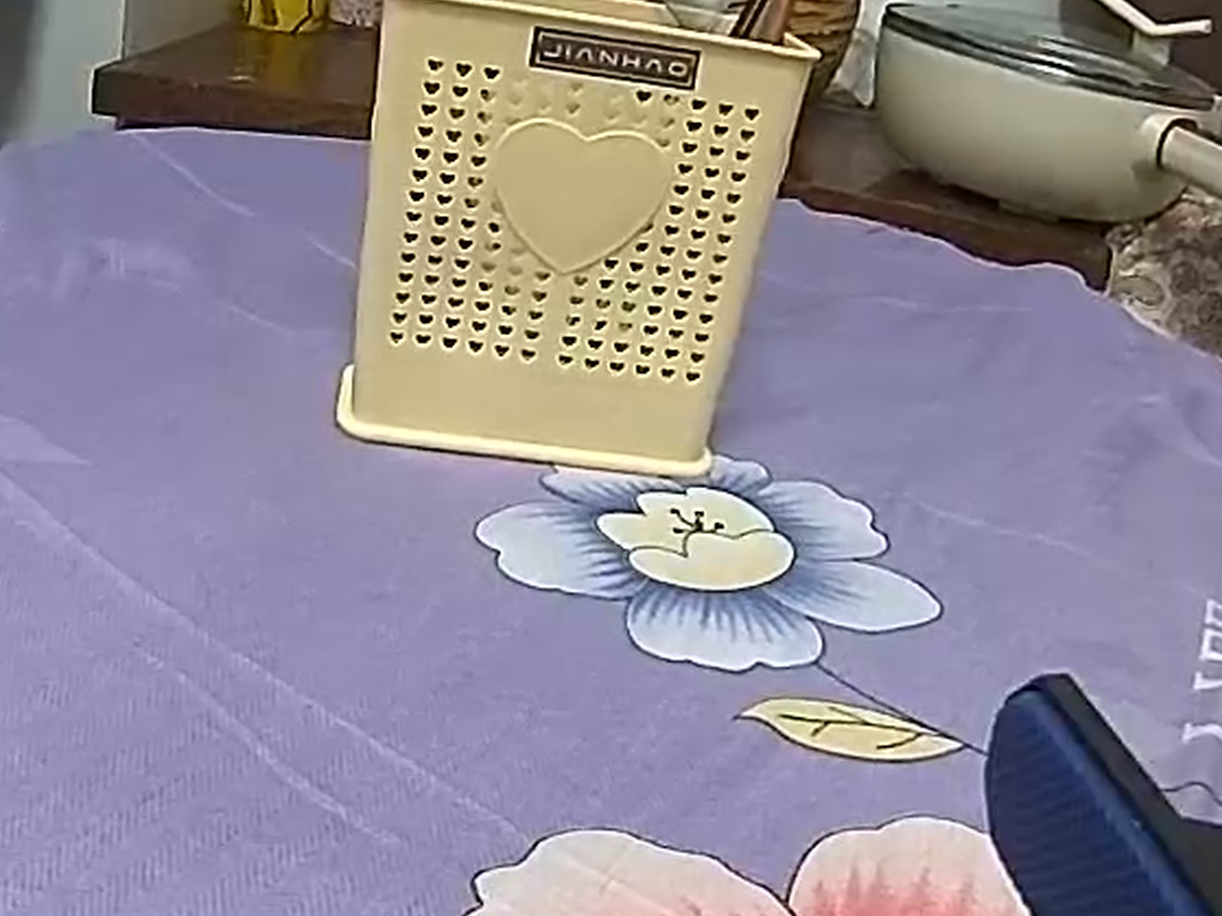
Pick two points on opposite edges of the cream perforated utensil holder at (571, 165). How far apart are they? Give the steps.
True size ≈ 12.9 cm
Edge pixels: (367, 202), (756, 249)
Size in pixels = sqrt((756 - 367)^2 + (249 - 202)^2) = 392 px
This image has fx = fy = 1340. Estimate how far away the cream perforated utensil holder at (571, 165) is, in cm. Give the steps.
Depth = focal length * true size / size in pixels = 1340 * 12.9 / 392 = 44.1 cm
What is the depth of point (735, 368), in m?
0.563
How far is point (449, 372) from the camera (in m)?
0.453
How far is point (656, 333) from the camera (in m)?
0.448
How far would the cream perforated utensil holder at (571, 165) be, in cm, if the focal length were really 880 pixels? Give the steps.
Depth = focal length * true size / size in pixels = 880 * 12.9 / 392 = 29.0 cm
